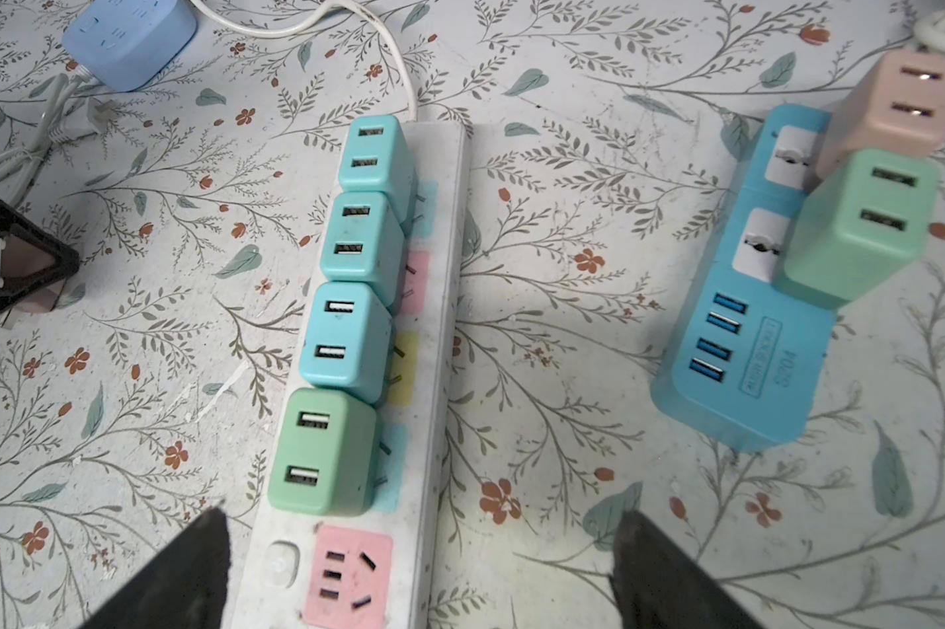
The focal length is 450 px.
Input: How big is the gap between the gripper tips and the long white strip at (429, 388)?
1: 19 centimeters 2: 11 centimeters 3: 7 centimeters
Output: 2
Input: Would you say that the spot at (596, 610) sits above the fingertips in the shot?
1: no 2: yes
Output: 1
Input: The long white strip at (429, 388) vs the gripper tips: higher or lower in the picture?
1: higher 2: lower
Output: 1
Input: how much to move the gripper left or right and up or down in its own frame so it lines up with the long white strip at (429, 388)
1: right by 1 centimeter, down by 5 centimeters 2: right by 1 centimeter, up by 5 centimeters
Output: 1
